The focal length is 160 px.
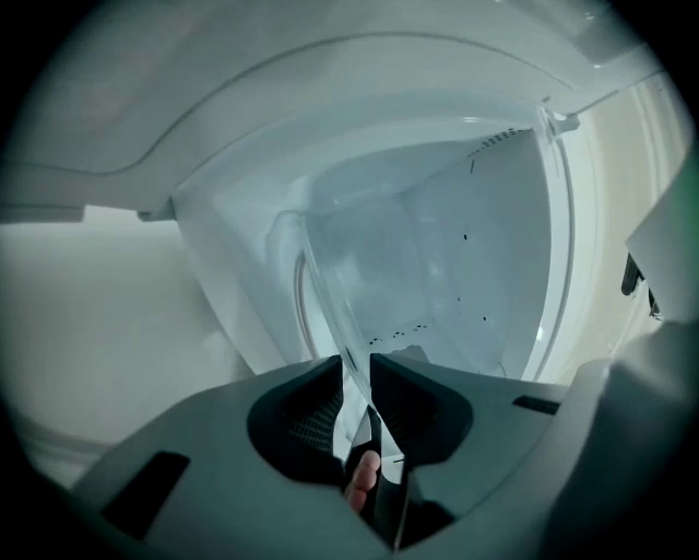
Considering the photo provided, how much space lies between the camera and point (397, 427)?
71 millimetres

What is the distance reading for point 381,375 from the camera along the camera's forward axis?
86 mm

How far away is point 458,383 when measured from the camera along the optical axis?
0.053 m

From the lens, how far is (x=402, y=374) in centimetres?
6.9

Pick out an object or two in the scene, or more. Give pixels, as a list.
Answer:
- turntable plate (421, 275)

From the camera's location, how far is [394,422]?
73 mm

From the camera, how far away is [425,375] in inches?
2.47

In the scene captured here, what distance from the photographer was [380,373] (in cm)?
8.7
